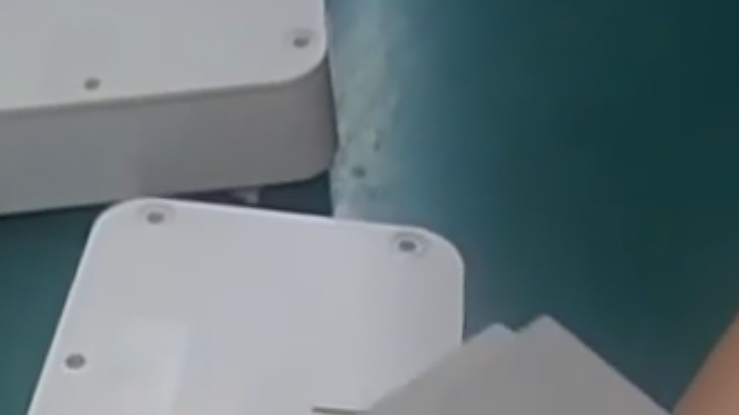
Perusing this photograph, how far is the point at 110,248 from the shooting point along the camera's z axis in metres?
0.34

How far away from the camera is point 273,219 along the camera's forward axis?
0.35 metres

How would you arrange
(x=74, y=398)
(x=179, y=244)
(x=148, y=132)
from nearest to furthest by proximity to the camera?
1. (x=74, y=398)
2. (x=179, y=244)
3. (x=148, y=132)

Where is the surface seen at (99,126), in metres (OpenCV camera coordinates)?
(-0.077, -0.023, 0.374)

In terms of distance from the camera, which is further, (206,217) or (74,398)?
(206,217)

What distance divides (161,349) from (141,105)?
82mm

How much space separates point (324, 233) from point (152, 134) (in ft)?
0.21

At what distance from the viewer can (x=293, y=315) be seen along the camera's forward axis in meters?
0.33

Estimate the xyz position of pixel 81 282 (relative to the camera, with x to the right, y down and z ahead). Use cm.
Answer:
(-7.1, 1.9, 32.6)

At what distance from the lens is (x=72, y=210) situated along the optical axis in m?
0.40

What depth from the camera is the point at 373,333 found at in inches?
12.96

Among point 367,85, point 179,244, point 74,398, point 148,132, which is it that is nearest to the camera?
point 74,398

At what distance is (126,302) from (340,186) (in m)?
0.11

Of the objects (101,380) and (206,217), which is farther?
(206,217)

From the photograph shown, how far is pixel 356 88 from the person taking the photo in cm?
45.1

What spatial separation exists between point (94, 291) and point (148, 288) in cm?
1.3

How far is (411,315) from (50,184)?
124 mm

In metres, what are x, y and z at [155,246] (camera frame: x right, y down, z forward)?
(-0.055, 0.010, 0.340)

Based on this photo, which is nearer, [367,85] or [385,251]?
[385,251]

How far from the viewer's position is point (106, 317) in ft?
1.05

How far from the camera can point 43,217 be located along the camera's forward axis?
399 millimetres

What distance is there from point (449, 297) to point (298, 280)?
0.129 ft

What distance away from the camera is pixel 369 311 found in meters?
0.34
